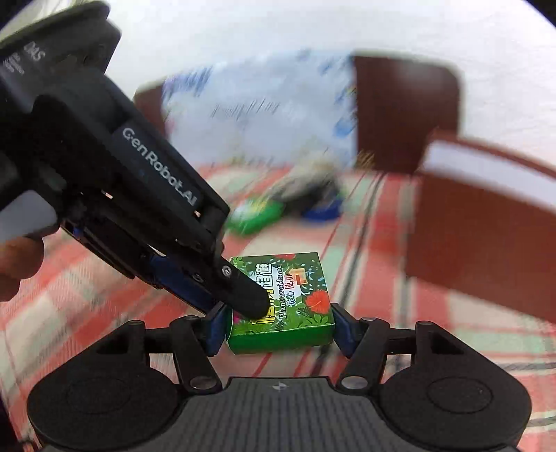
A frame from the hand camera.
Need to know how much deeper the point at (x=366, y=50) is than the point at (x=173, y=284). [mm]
214 millimetres.
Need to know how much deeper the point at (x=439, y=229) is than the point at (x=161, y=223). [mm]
91 millimetres.
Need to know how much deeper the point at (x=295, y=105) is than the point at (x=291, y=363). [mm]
302 millimetres.
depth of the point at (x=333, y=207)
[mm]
305 millimetres.
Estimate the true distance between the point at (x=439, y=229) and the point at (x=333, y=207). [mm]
155 millimetres.
